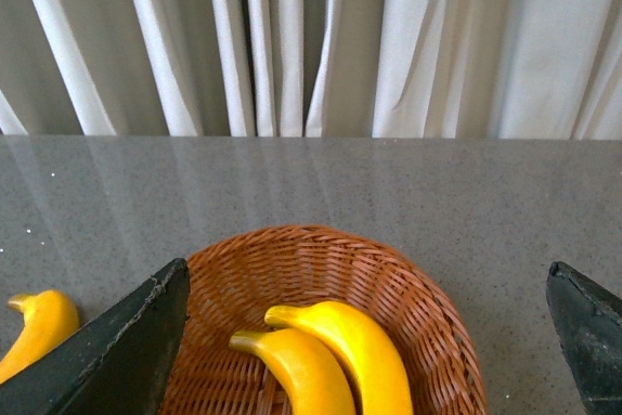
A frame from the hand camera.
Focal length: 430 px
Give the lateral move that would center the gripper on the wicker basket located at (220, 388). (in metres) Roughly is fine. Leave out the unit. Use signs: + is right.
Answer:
-0.09
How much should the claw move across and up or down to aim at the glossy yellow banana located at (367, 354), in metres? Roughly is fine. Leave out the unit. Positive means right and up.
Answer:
0.01, -0.17
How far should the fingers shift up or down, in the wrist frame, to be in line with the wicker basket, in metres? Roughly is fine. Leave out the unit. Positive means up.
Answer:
-0.21
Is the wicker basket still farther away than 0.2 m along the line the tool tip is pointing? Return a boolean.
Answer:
false
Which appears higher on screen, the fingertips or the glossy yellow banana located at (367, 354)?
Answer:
the fingertips
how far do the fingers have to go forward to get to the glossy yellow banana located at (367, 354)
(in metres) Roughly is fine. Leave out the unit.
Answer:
0.11
